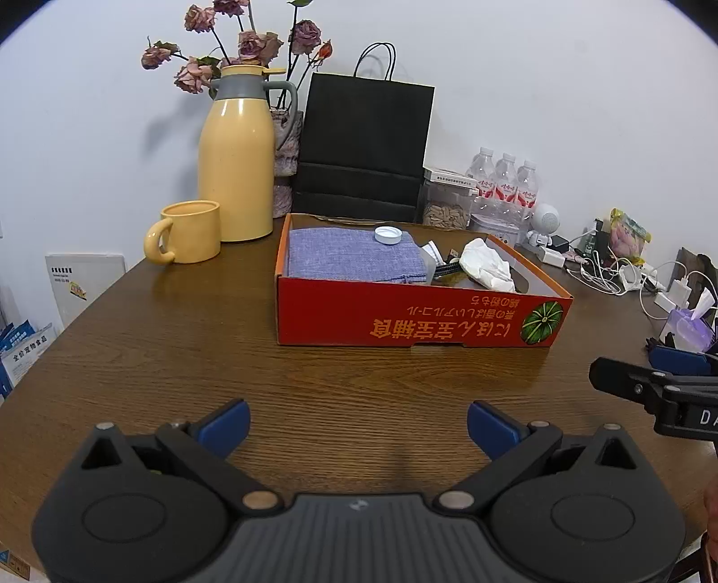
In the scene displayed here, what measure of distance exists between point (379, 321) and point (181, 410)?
0.189 metres

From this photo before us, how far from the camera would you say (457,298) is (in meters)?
0.304

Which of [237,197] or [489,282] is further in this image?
[237,197]

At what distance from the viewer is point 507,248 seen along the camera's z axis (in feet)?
1.523

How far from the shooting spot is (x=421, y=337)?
0.325m

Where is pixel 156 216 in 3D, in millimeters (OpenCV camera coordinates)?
(-558, -295, 763)

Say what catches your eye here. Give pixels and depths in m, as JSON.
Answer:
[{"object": "yellow mug", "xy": [188, 233], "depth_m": 0.421}, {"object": "black paper bag", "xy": [363, 147], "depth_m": 0.607}, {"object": "purple cloth", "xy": [354, 258], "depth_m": 0.343}, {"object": "red cardboard box", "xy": [404, 314], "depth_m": 0.306}, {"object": "yellow thermos", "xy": [237, 161], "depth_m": 0.465}, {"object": "white bottle cap", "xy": [387, 234], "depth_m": 0.361}]

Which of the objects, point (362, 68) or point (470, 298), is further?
point (362, 68)

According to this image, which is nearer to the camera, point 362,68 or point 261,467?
point 261,467

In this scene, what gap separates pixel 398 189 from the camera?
645mm

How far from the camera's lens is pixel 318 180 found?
64.0 cm

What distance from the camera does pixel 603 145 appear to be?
0.652m

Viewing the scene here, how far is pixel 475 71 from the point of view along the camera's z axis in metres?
0.589

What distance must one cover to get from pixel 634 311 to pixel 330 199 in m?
0.708

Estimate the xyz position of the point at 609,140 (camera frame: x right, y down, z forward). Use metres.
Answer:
(0.712, -0.523, 0.641)

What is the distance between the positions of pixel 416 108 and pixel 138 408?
664mm

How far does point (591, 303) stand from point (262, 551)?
675mm

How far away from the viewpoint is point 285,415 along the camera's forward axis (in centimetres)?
24.0
